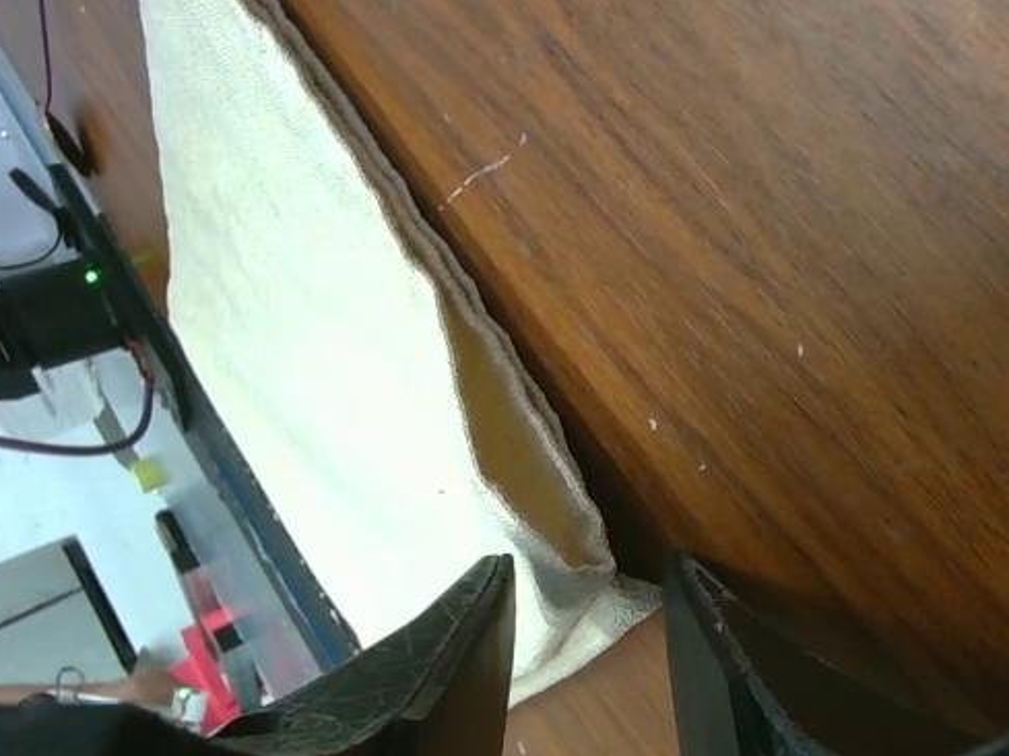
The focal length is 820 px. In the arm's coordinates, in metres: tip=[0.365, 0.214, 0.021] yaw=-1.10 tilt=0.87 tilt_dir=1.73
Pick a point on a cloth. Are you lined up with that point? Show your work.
Cloth: at (388, 420)
Spot straight below the gripper: (602, 562)
Offset right in the picture ~ -0.101 m
Offset up in the picture ~ -0.022 m (measured parallel to the ground, though from here the point appears above the landing spot)
Picture right, in the arm's axes = (cos(yaw), sin(yaw)) = (cos(-1.10), sin(-1.10)) = (0.454, -0.891)
Picture up, in the arm's axes = (-sin(yaw), cos(yaw)) = (0.891, 0.454)
Move = offset right * picture right + offset up * picture up = -0.101 * (0.454, -0.891) + (-0.022) * (0.891, 0.454) = (-0.065, 0.080) m
Goal = tip + move = (0.365, 0.214) + (-0.065, 0.080) = (0.300, 0.294) m
Length of the move = sqrt((-0.065)**2 + 0.080**2) = 0.103 m
Lined up (within 0.02 m)? 0.103 >= 0.02, so no
